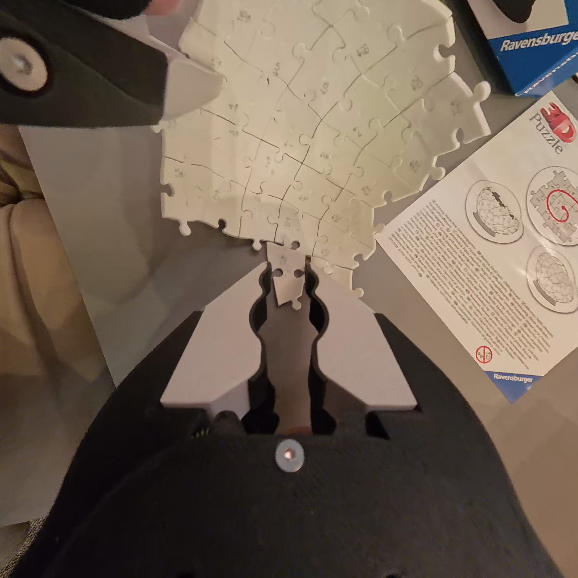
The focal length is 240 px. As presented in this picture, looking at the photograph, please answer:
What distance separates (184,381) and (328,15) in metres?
0.136

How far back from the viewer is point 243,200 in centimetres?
14.3

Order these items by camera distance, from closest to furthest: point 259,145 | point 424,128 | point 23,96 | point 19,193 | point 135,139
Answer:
point 23,96, point 424,128, point 259,145, point 135,139, point 19,193

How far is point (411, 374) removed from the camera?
7.1 cm

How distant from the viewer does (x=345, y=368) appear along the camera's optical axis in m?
0.073

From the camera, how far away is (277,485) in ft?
0.149

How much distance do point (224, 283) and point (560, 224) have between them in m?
0.258

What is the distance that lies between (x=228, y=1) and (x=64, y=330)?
0.647 ft

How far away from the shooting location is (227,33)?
9.2cm

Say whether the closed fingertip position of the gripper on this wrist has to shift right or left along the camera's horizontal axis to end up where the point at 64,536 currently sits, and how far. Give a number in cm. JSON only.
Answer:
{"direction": "left", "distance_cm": 3.9}

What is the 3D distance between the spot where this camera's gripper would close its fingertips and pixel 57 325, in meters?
0.159

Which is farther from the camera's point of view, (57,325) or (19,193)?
(19,193)

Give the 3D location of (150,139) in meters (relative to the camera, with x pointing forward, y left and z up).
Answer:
(0.155, 0.089, 0.096)

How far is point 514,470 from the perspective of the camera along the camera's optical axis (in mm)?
161

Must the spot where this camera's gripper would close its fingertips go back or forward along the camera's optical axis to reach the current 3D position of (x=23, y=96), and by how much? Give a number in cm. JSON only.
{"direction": "back", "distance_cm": 11.6}

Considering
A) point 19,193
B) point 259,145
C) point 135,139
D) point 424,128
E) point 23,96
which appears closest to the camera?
point 23,96

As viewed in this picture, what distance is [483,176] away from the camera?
184mm

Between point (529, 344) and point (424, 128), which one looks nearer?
point (424, 128)

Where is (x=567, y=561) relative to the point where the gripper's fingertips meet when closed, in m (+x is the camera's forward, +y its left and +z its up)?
(0.005, -0.180, -0.192)

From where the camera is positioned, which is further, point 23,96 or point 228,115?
point 228,115

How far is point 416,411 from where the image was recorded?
6.2 centimetres

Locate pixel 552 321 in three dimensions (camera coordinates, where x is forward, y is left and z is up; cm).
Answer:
(17.4, -18.9, -2.3)

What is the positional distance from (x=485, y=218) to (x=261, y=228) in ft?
0.541

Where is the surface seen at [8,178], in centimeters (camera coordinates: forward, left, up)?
(19.2, 22.2, 8.8)

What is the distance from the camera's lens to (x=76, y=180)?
147mm

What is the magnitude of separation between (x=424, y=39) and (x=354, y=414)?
0.125m

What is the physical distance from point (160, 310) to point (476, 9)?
1.030ft
